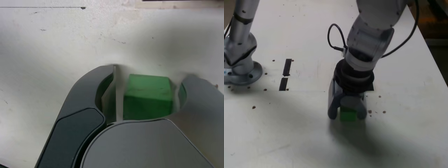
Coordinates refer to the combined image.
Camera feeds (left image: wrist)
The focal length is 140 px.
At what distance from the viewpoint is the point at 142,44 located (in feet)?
0.415

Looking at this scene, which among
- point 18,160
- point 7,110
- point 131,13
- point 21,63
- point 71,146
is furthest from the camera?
point 18,160

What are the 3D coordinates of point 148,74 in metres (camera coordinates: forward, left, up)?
(0.140, -0.038, 0.010)

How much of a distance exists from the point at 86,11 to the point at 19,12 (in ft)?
0.236

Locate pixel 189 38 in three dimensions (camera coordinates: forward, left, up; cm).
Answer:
(11.5, -6.5, 3.9)

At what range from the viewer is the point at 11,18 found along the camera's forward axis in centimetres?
14.1

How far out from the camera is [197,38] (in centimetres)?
11.4

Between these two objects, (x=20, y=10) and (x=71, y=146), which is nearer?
(x=71, y=146)

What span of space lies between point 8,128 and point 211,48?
0.338 metres

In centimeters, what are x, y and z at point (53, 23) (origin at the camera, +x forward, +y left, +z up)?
(13.4, 5.8, 6.0)

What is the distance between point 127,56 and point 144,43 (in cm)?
2.0

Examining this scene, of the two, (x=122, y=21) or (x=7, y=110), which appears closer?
(x=122, y=21)

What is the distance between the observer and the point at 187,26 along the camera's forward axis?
0.365 ft

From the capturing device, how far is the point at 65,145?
60 mm

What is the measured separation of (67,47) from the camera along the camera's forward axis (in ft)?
0.471

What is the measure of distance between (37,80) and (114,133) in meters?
0.157

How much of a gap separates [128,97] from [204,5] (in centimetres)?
8.9

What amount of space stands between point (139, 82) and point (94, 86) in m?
0.050

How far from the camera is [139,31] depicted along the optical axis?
0.398 feet

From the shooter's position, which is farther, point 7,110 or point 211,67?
point 7,110

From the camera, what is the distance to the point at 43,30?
0.140 meters

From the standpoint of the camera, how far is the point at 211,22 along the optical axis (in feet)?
0.350

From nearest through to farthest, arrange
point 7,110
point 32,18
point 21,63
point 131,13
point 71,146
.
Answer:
1. point 71,146
2. point 131,13
3. point 32,18
4. point 21,63
5. point 7,110
